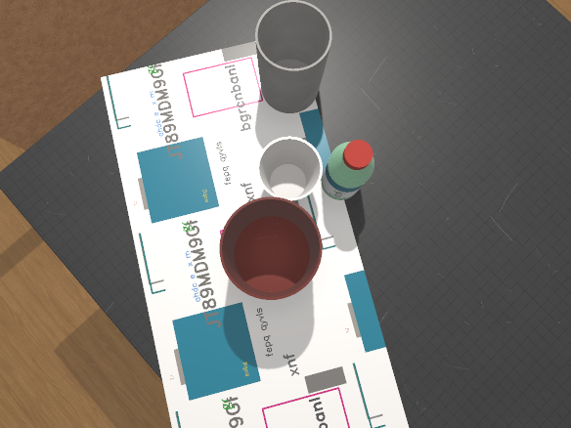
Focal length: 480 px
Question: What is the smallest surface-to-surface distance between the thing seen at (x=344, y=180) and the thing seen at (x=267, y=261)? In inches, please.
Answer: 2.2 inches

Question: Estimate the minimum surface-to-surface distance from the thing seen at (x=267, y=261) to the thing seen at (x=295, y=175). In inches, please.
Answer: 0.3 inches

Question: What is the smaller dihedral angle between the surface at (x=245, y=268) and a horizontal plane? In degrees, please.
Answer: 0 degrees

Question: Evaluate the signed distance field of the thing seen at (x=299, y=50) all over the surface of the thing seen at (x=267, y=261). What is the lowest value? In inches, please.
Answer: 5.5 inches

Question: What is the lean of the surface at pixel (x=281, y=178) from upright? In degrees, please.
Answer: 90 degrees

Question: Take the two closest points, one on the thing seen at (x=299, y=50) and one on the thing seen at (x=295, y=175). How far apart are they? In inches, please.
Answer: 2.2 inches

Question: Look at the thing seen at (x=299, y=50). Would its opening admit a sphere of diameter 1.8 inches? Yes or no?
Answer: Yes

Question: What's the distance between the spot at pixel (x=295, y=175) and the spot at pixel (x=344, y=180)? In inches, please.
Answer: 4.6 inches

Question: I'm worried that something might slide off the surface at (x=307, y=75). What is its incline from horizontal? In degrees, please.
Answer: 90 degrees

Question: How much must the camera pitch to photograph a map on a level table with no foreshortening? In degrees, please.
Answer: 8 degrees

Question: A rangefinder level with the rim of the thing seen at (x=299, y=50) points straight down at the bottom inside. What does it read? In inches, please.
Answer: 5.3 inches

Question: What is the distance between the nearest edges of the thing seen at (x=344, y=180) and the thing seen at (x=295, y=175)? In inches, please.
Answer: 0.2 inches

